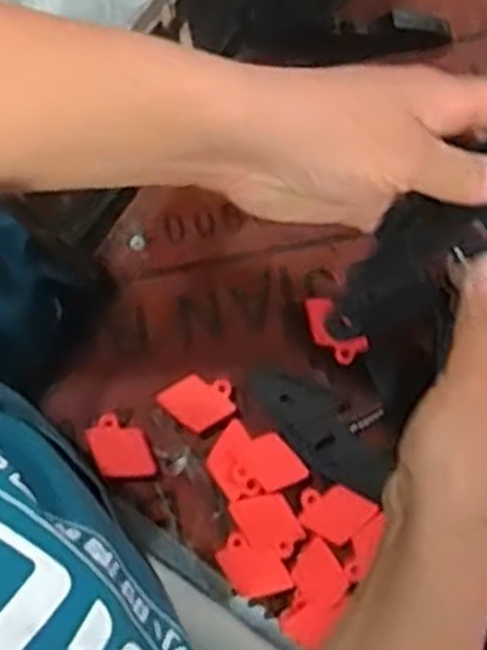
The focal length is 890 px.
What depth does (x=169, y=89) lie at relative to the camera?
1.023 feet

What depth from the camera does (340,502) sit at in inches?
20.39

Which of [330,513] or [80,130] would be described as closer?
[80,130]

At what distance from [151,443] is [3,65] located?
0.271m

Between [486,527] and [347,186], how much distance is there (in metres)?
0.135

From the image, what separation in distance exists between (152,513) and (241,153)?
269 mm

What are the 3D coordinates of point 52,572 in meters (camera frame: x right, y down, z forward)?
(-0.058, 0.074, 0.281)

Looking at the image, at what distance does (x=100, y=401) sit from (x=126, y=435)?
0.026 meters

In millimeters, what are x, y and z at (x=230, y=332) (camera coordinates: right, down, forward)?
(-8, 4, 527)

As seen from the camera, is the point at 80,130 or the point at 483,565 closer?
the point at 80,130

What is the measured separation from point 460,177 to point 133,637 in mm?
199

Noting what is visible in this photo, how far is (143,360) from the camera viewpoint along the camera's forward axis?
52.9 cm

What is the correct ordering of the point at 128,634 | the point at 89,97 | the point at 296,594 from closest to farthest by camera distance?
the point at 128,634 < the point at 89,97 < the point at 296,594

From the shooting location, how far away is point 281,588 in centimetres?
51.8

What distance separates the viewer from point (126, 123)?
0.314 m

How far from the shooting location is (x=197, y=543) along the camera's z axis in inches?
20.62

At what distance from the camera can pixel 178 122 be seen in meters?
0.313

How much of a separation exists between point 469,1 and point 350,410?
0.269 m

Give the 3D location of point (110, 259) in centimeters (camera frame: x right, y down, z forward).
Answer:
(-8.0, -3.9, 53.5)

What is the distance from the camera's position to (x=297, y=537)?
51.9cm

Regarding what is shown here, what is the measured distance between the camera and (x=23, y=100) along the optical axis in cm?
31.1

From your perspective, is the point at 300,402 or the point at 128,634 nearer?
the point at 128,634

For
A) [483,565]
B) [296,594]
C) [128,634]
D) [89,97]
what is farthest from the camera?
[296,594]
